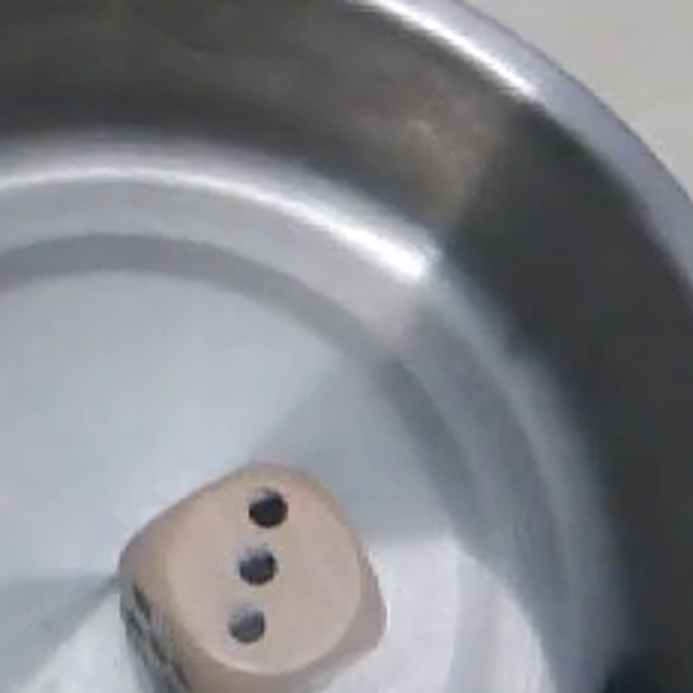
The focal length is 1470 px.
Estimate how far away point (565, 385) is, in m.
0.234
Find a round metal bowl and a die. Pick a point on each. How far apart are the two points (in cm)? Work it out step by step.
Round metal bowl: at (22, 226), depth ≈ 24.6 cm
Die: at (247, 586), depth ≈ 20.0 cm
Offset across the image ≈ 6.7 cm
Depth offset = 24.6 - 20.0 = 4.6 cm
Total distance = √(offset across the image² + depth offset²) = √(6.7² + 4.6²) = 8.1 cm
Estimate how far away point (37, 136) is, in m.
0.245
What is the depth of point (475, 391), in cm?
24.2
